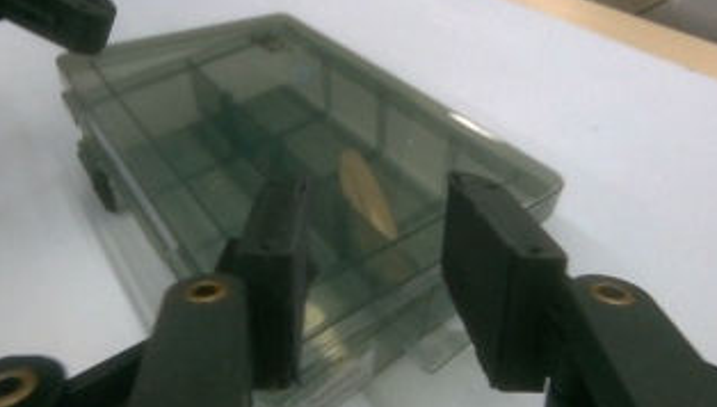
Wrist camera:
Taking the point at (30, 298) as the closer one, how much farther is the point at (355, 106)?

The camera's distance to the point at (355, 106) is greater than its distance to the point at (30, 298) by 7.0 cm.

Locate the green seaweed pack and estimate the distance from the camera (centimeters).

I'd need a view that shows the green seaweed pack, and this one doesn't.

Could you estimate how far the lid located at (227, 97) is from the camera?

The camera sees the lid located at (227, 97) at a depth of 24.7 cm.

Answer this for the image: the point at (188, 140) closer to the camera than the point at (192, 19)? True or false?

True

